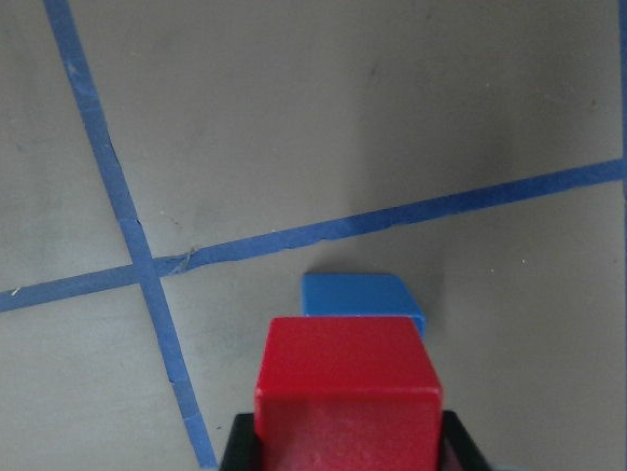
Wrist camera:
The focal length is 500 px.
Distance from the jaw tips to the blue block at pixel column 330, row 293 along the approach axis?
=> 0.065 m along the approach axis.
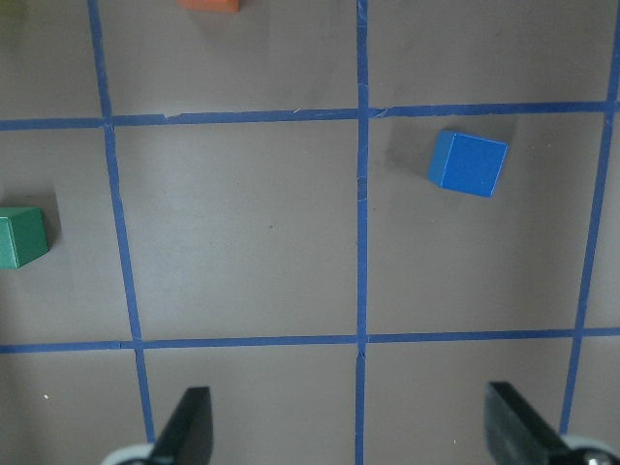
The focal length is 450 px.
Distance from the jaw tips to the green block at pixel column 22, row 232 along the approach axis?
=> 0.269 m along the approach axis.
